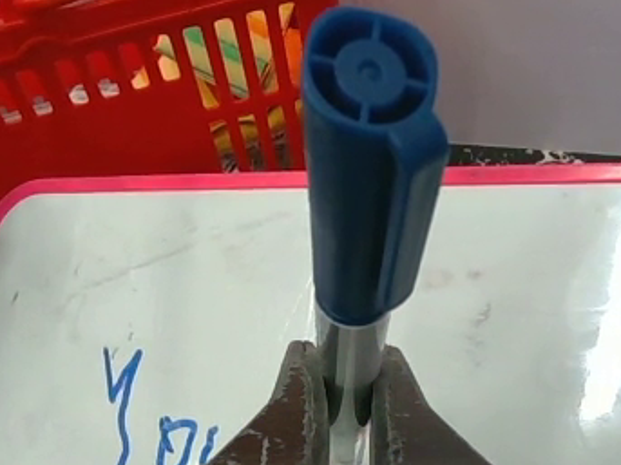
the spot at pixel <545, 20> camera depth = 52.5 centimeters
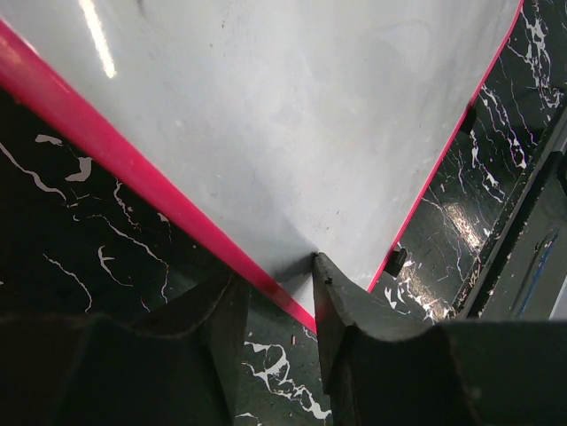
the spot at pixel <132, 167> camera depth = 6.4 centimeters
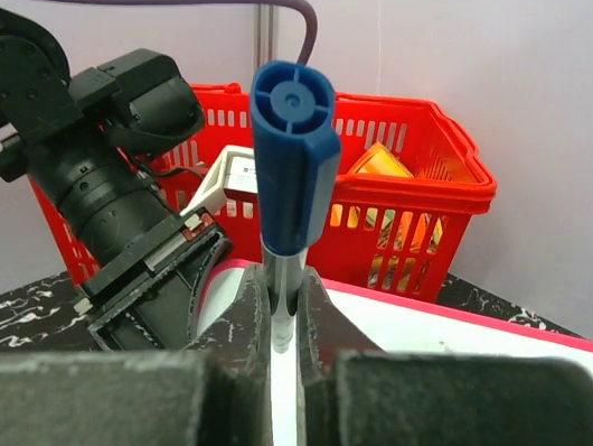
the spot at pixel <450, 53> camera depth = 58.3 centimeters
